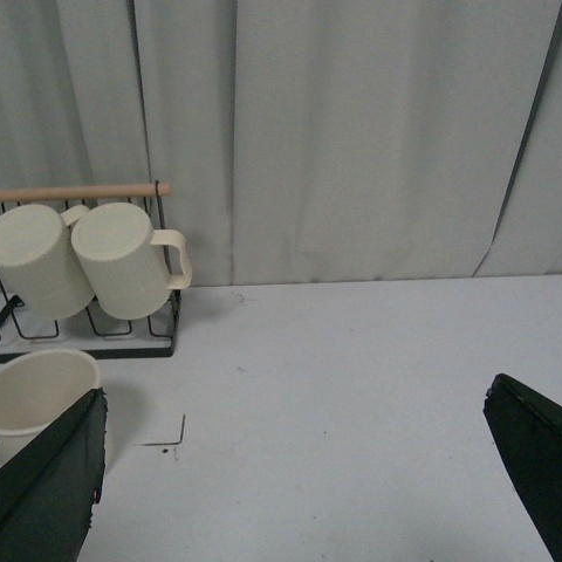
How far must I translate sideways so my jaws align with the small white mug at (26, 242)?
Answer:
20.5 cm to the left.
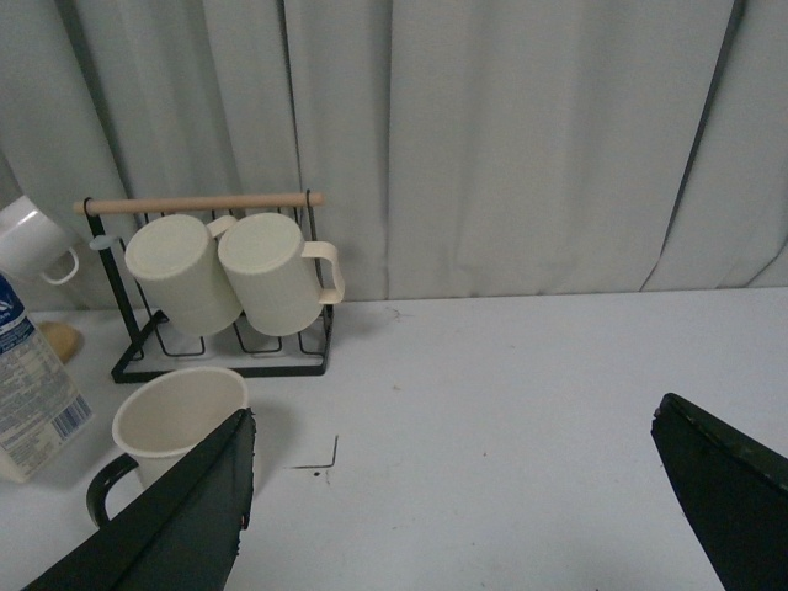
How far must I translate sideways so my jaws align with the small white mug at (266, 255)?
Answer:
12.0 cm to the left.
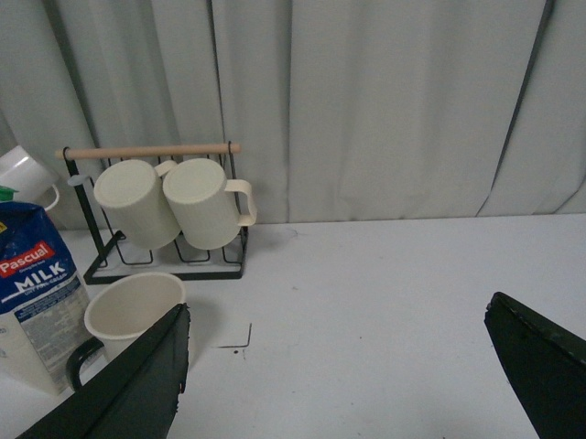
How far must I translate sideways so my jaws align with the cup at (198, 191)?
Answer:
12.0 cm to the left.
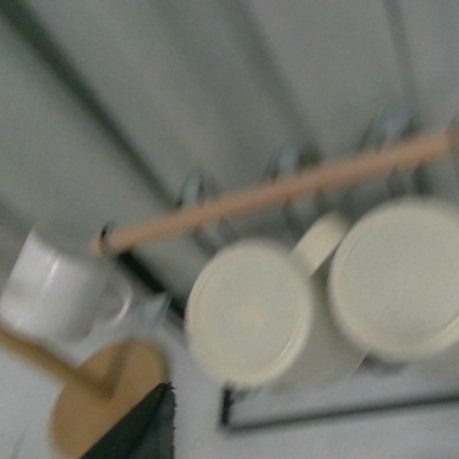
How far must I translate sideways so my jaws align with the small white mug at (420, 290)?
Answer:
4.6 cm to the right.
